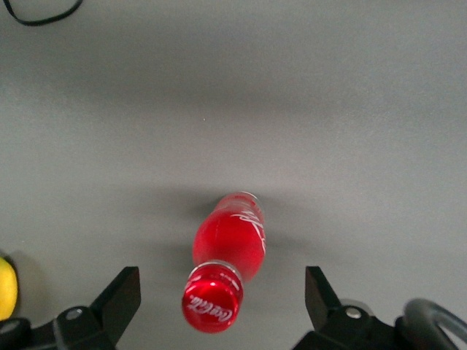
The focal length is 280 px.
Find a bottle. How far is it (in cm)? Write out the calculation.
Pixel: (229, 244)
Edge pixels: (193, 255), (259, 269)
Span in pixels = √((259 - 193)² + (269 - 255)²) = 67 px
True span ≈ 4.0 cm
Depth = focal length × true span / span in pixels = 280 × 4.0 / 67 = 16.7 cm
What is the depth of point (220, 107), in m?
0.293
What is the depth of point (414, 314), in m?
0.292
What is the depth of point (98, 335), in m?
0.079
